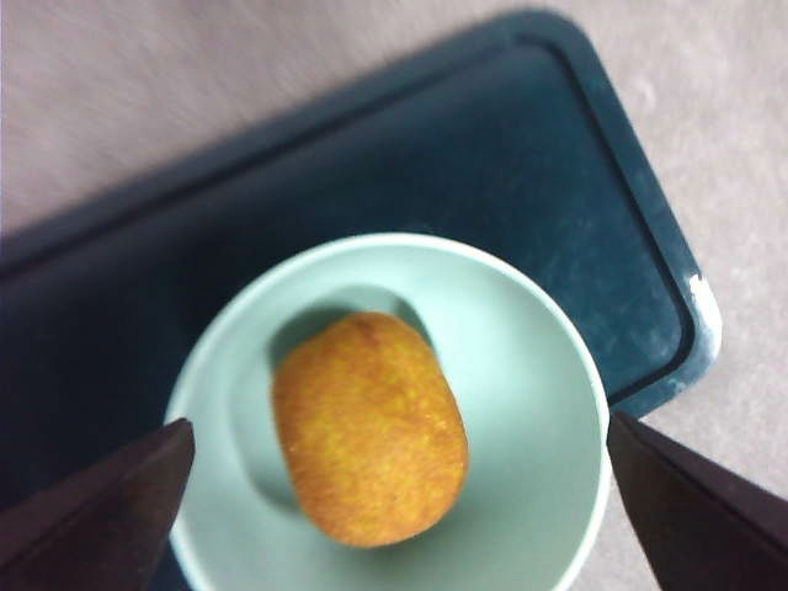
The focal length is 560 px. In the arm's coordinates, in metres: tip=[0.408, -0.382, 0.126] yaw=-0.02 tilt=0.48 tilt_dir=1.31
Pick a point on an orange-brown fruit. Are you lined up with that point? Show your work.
Orange-brown fruit: at (373, 440)
Where the gripper would land: (388, 411)
Gap right in the image ~ -0.005 m
Gap up in the image ~ -0.008 m
Image right, in the arm's axes = (cos(yaw), sin(yaw)) = (cos(-0.02), sin(-0.02)) = (1.000, -0.020)
Image up, in the arm's axes = (-sin(yaw), cos(yaw)) = (0.020, 1.000)
Move = gap right * image right + gap up * image up = -0.005 * (1.000, -0.020) + (-0.008) * (0.020, 1.000) = (-0.005, -0.008) m
Target = tip + move = (0.408, -0.382) + (-0.005, -0.008) = (0.403, -0.390) m
Distance to move = sqrt((-0.005)**2 + (-0.008)**2) = 0.009 m
Lined up (within 0.02 m)? 0.009 < 0.02, so yes
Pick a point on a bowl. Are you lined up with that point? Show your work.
Bowl: at (521, 526)
Where the gripper would land: (388, 411)
Gap right in the image ~ 0.045 m
Gap up in the image ~ -0.039 m
Image right, in the arm's axes = (cos(yaw), sin(yaw)) = (cos(-0.02), sin(-0.02)) = (1.000, -0.020)
Image up, in the arm's axes = (-sin(yaw), cos(yaw)) = (0.020, 1.000)
Move = gap right * image right + gap up * image up = 0.045 * (1.000, -0.020) + (-0.039) * (0.020, 1.000) = (0.044, -0.040) m
Target = tip + move = (0.408, -0.382) + (0.044, -0.040) = (0.452, -0.422) m
Distance to move = sqrt(0.044**2 + (-0.040)**2) = 0.059 m
Lined up (within 0.02 m)? 0.059 >= 0.02, so no
